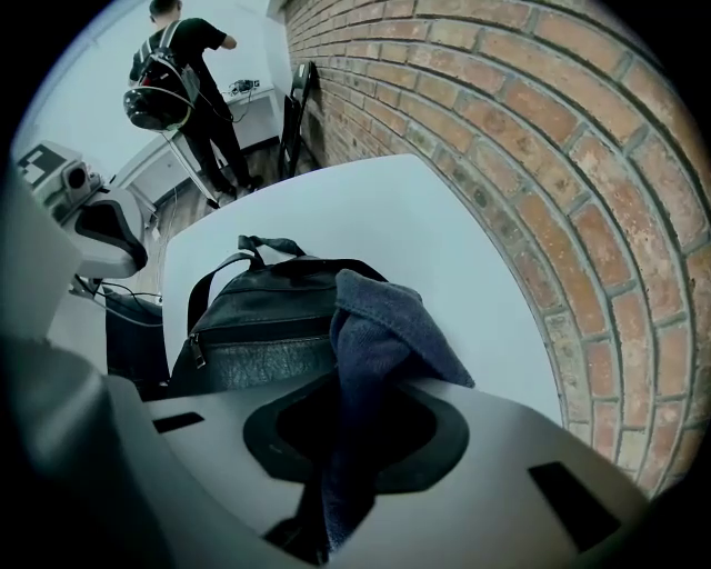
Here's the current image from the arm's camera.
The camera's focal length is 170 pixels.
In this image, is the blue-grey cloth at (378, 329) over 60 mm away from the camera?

Yes.

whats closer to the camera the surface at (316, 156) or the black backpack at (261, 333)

black backpack at (261, 333)

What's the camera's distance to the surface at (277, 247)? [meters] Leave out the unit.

0.219

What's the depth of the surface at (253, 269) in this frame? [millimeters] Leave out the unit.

174

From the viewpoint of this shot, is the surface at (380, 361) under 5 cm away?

No.

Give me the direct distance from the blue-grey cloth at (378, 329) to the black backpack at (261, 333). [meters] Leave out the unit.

0.098

